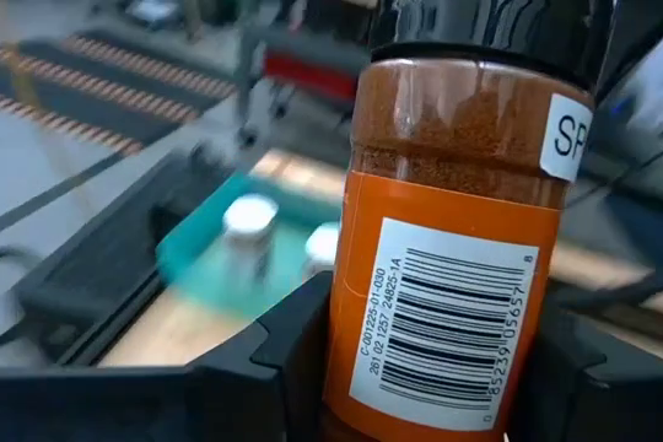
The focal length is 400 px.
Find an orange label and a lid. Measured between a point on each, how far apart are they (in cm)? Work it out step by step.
Orange label: at (447, 251), depth ≈ 6.5 cm
Lid: at (545, 36), depth ≈ 6.3 cm
Offset across the image ≈ 3.8 cm
Depth offset = 6.5 − 6.3 = 0.2 cm
Total distance = √(offset across the image² + depth offset²) = √(3.8² + 0.2²) = 3.8 cm
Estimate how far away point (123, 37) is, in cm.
332.3
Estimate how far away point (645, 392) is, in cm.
4.7
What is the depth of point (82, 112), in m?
2.257
